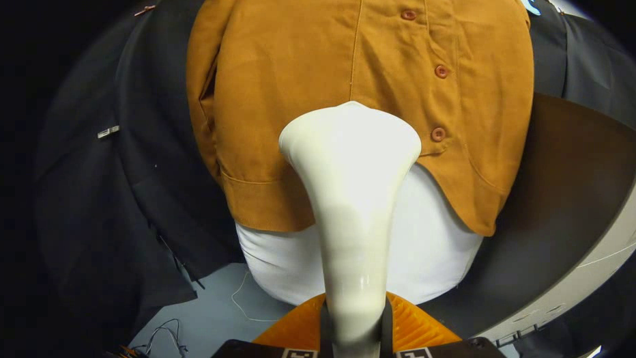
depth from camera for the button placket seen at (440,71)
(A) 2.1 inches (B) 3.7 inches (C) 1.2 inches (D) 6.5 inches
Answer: (D) 6.5 inches
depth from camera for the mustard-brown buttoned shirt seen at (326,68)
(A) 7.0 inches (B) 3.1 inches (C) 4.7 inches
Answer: (A) 7.0 inches
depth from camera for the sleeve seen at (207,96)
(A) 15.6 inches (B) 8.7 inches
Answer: (B) 8.7 inches
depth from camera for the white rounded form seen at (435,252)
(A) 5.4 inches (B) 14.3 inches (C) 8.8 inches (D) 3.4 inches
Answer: (C) 8.8 inches
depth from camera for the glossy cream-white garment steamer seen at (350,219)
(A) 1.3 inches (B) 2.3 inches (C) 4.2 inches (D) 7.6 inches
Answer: (C) 4.2 inches
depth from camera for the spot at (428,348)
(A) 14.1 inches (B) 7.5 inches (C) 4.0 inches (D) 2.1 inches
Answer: (D) 2.1 inches
